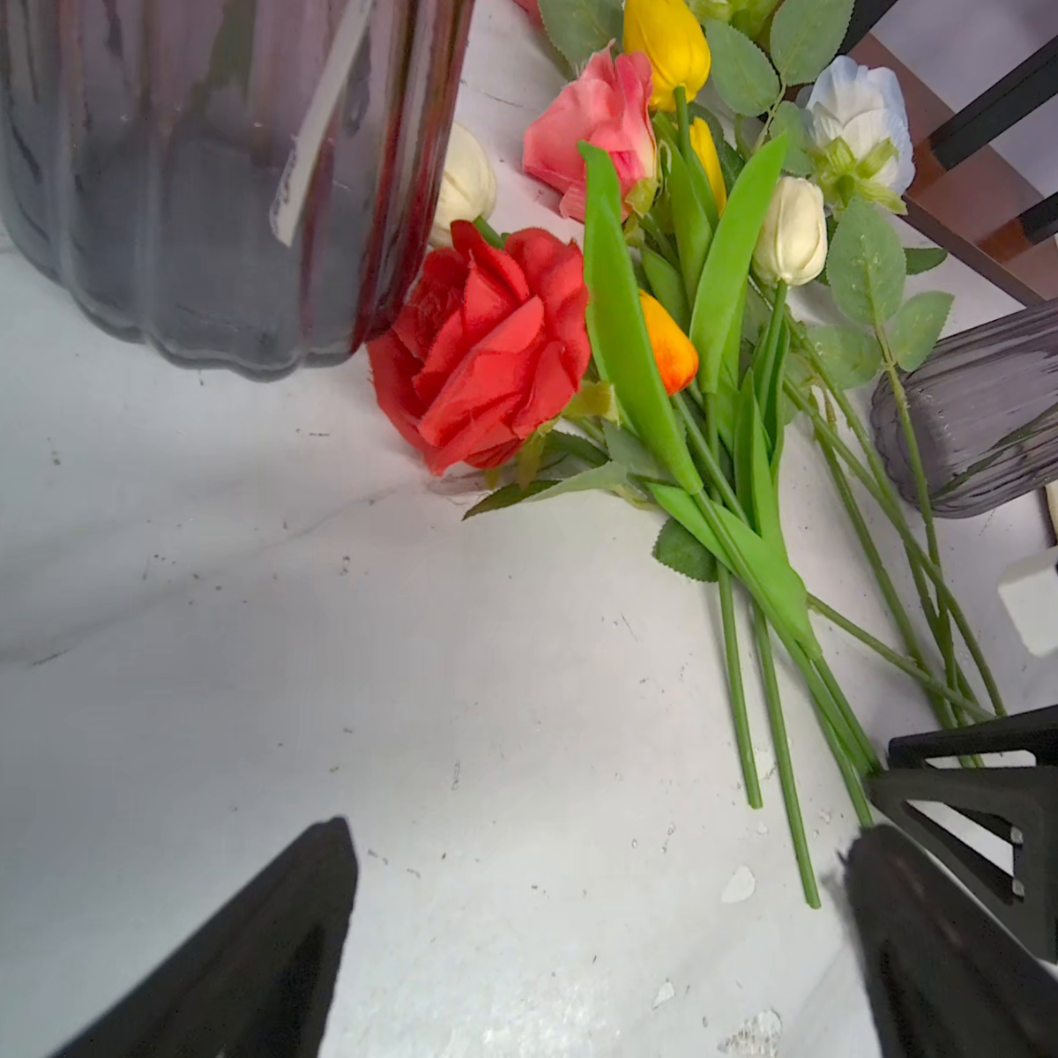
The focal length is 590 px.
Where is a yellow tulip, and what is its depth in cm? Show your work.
Location: (674, 350)
Endpoints: (654, 298), (686, 385)
Apparent size = √((686 - 654)² + (385 - 298)²) = 93 px
Physical size ≈ 3.4 cm
Depth = focal length × physical size / apparent size = 590 × 3.4 / 93 = 21.6 cm
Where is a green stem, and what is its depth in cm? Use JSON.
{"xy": [762, 629], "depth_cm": 26.3}
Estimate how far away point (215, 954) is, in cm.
6.4
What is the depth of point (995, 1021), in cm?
6.7
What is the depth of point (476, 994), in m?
0.17
